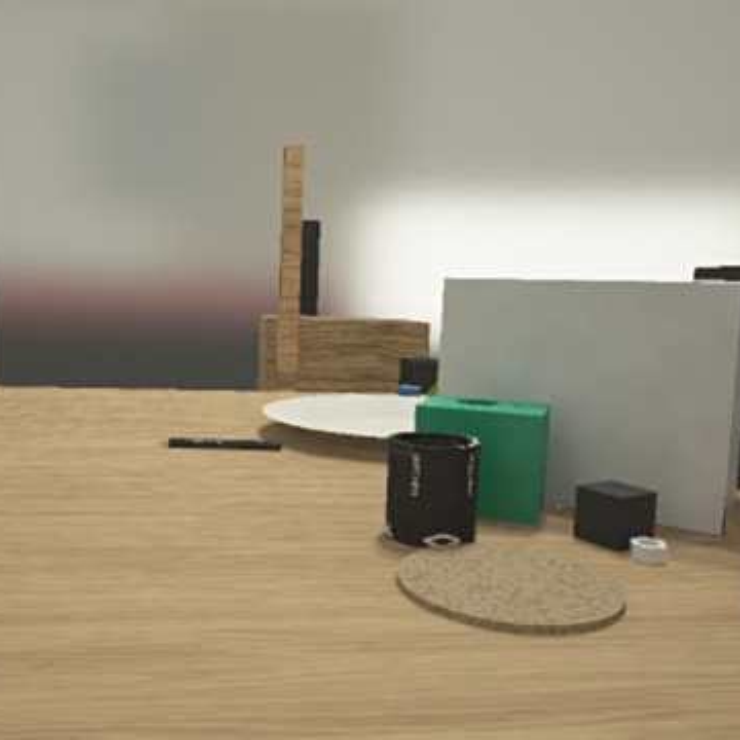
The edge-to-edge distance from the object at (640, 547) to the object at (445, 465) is 3in.
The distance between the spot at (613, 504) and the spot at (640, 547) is 1in.
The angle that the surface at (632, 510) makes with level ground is 90 degrees.
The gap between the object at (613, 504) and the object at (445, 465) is 2in.
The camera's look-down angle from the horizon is 5 degrees.
